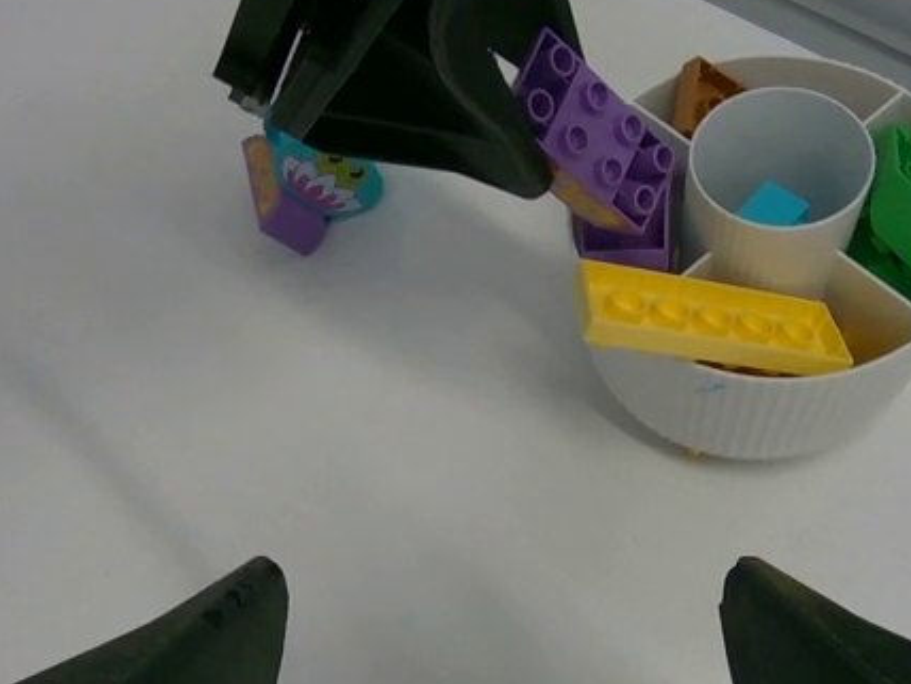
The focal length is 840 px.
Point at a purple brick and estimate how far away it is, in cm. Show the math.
Location: (616, 163)
Edges: (518, 77), (655, 209)
Apparent span = sqrt((655 - 518)**2 + (209 - 77)**2) = 190 px
Actual span ~ 6.0 cm
Depth = focal length * actual span / apparent span = 840 * 6.0 / 190 = 26.5 cm
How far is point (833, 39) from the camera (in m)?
0.478
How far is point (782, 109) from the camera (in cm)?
29.7
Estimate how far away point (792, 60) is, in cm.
32.9
